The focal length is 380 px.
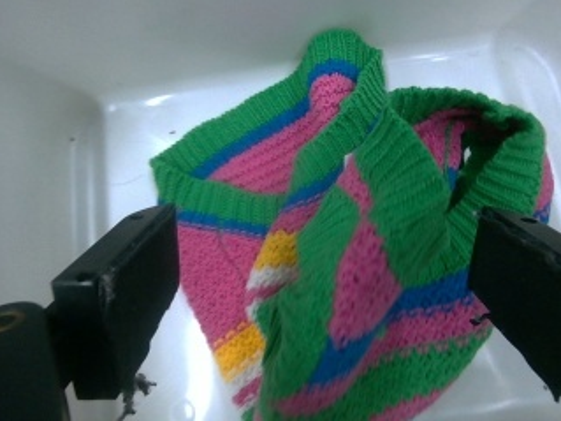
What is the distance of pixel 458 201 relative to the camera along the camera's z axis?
0.148 metres

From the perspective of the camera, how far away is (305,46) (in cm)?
19.3

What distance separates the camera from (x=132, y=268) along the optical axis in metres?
0.073

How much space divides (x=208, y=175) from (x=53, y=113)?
0.266ft

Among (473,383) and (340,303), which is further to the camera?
(473,383)

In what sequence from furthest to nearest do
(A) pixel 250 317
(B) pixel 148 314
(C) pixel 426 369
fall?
(A) pixel 250 317 > (C) pixel 426 369 > (B) pixel 148 314

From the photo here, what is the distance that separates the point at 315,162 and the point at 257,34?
2.86 inches

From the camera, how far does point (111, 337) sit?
66 millimetres

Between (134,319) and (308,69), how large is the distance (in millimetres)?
154

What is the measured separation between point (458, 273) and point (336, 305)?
0.180 ft

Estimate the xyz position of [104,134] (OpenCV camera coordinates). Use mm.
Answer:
(-95, -41, 208)

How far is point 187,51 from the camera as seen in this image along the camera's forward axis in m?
0.188

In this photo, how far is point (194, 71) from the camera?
0.201 m

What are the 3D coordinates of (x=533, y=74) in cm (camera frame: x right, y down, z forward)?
(13.1, -7.0, 19.5)

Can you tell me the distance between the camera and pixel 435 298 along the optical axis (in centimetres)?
14.0

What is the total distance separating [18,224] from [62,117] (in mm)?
60

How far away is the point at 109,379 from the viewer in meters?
0.068

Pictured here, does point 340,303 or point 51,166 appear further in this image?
point 51,166

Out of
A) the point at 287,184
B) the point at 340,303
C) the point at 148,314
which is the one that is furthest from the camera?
the point at 287,184

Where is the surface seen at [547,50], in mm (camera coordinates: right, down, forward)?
(134, -80, 187)

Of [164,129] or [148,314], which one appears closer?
[148,314]

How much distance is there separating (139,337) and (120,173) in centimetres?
14.7

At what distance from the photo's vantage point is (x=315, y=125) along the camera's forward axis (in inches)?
7.23
